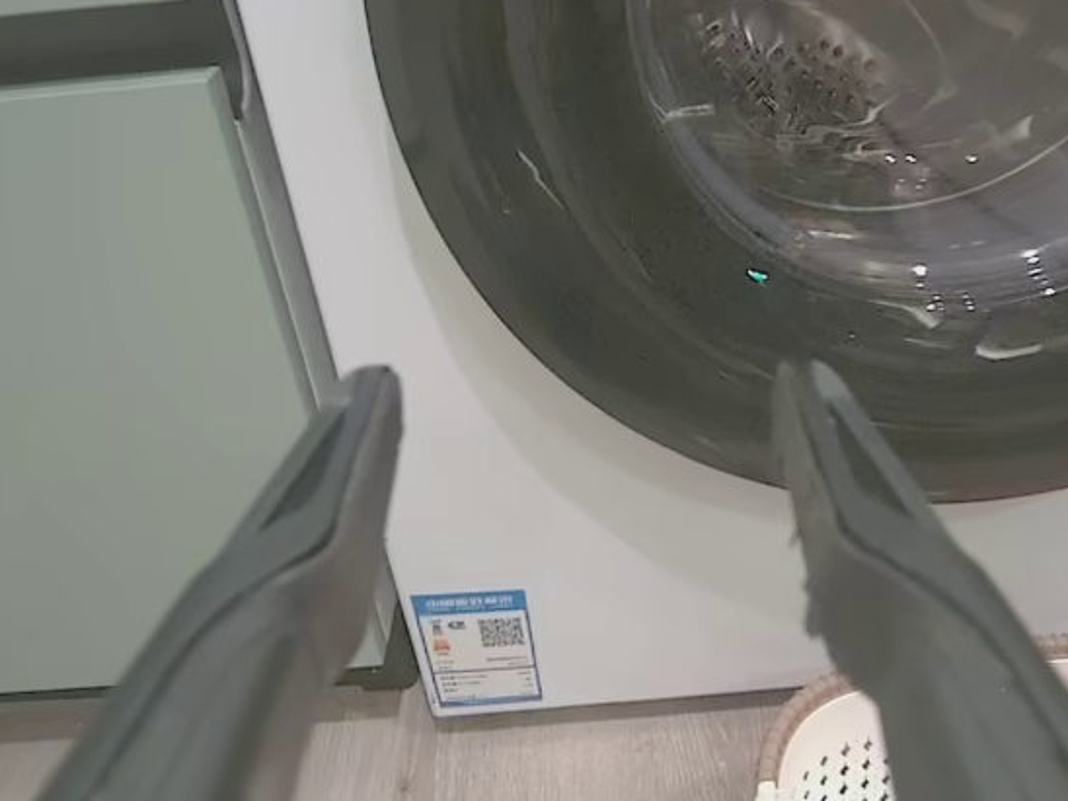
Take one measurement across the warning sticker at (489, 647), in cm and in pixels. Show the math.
True size ≈ 6.8 cm
Edge pixels: (425, 652), (532, 644)
Apparent size = √((532 − 425)² + (652 − 644)²) = 107 px
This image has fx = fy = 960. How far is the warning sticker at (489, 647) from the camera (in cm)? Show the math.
Depth = focal length × true size ÷ apparent size = 960 × 6.8 ÷ 107 = 61.0 cm
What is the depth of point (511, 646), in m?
0.604
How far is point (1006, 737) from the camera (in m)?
0.064
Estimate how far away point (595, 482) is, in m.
0.527
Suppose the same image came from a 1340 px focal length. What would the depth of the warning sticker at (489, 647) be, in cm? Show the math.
Depth = focal length × true size ÷ apparent size = 1340 × 6.8 ÷ 107 = 85.2 cm
